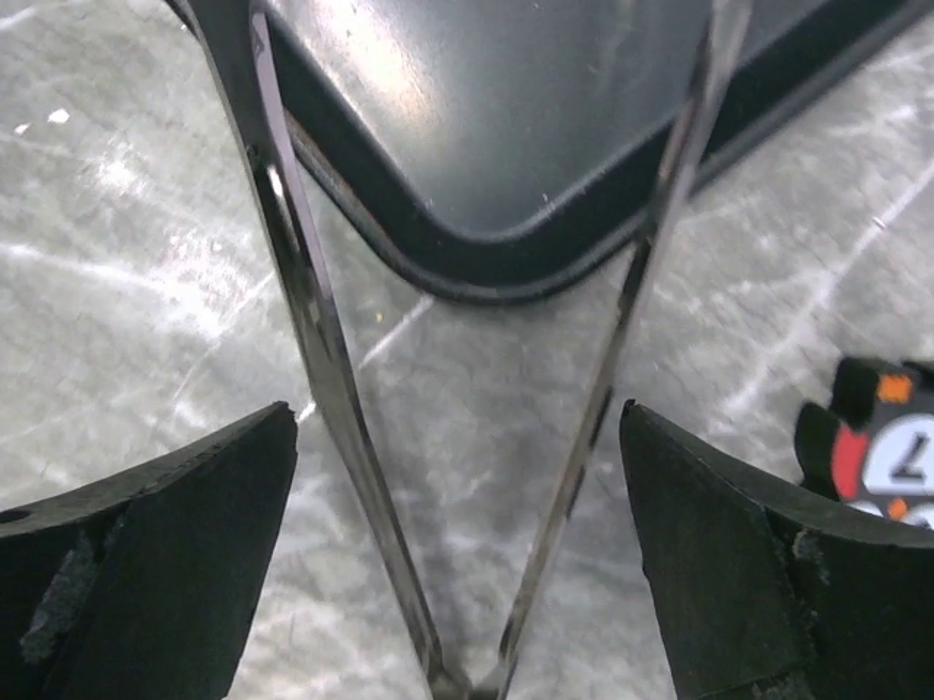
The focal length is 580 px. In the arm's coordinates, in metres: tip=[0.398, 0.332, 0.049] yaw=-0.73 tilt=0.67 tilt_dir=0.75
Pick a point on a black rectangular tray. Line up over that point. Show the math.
Black rectangular tray: at (485, 134)
Going straight down, the gripper lands at: (455, 389)
Error right in the image ≈ 0.008 m
Error up in the image ≈ 0.073 m
Image right, in the arm's axes = (cos(yaw), sin(yaw)) = (cos(-0.73), sin(-0.73)) = (0.745, -0.667)
Image up, in the arm's axes = (-sin(yaw), cos(yaw)) = (0.667, 0.745)
Move = error right × image right + error up × image up = 0.008 × (0.745, -0.667) + 0.073 × (0.667, 0.745) = (0.055, 0.049) m
Target = tip + move = (0.398, 0.332) + (0.055, 0.049) = (0.453, 0.381) m
Length of the move = √(0.055² + 0.049²) = 0.074 m
Lined up already (within 0.02 m)? 0.074 ≥ 0.02, so no
